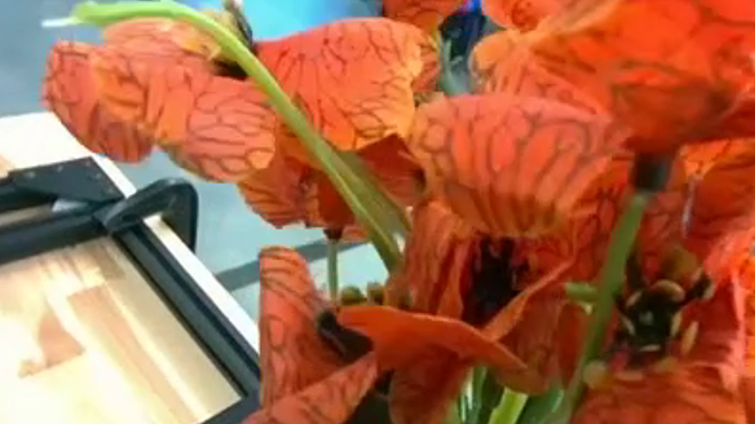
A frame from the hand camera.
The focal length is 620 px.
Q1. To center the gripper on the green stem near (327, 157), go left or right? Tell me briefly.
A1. Hmm, left.

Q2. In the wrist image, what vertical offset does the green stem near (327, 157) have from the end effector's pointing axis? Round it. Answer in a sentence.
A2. Shift 3 cm up to line up.

